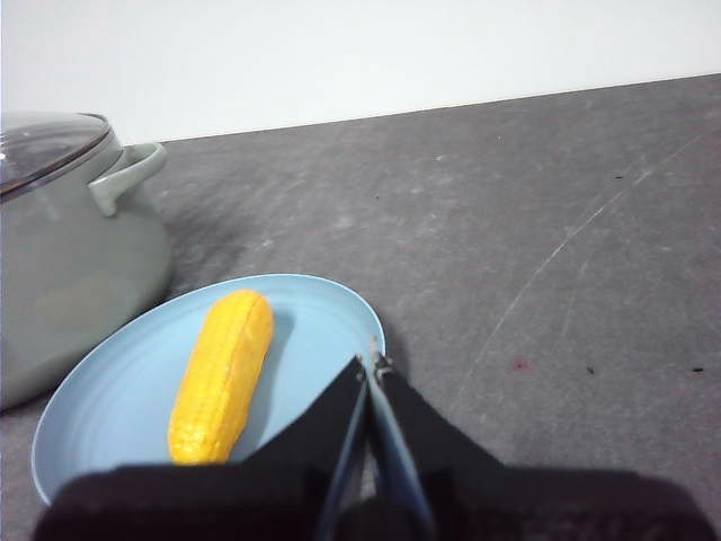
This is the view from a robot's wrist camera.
Locate a plate and estimate the distance from the camera (mm).
=> <107, 395>, 318 mm
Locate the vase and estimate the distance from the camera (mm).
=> I can't see the vase here.
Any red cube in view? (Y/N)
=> N
Based on this photo, what's the distance between the corn at <223, 373> and the spot at <358, 393>?
=> It's about 189 mm.
